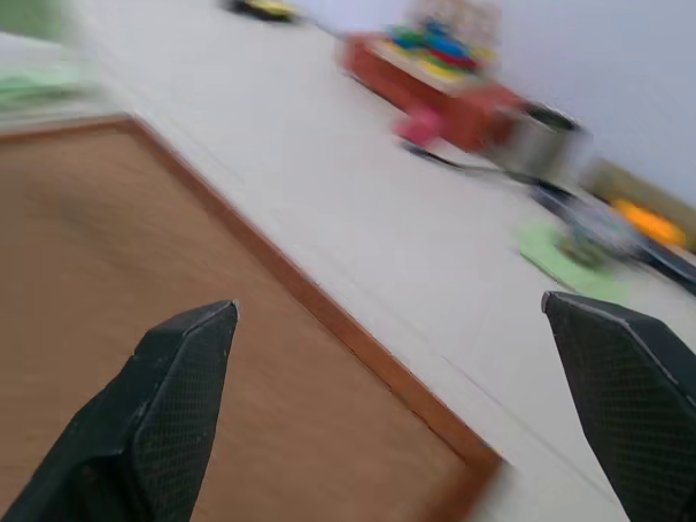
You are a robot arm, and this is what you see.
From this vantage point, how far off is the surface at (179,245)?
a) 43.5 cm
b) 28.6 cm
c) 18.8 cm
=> b
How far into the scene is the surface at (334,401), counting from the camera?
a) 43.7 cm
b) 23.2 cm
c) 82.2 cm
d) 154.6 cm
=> b
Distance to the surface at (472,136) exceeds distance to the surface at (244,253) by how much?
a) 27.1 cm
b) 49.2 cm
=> a
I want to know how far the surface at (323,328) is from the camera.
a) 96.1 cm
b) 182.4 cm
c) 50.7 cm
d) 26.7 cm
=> d
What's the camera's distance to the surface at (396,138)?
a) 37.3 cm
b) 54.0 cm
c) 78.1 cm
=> b
